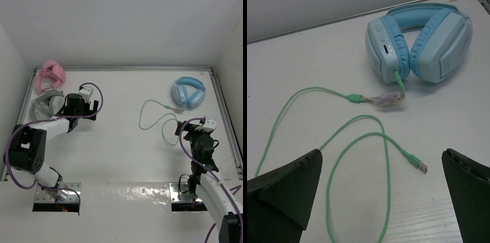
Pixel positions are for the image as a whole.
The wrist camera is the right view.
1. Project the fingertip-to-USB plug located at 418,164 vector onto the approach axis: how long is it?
The forward distance from the fingertips along the tool axis to the USB plug located at 418,164 is 5.2 cm.
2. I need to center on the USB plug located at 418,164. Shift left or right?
Relative to my fingers, the USB plug located at 418,164 is on my right.
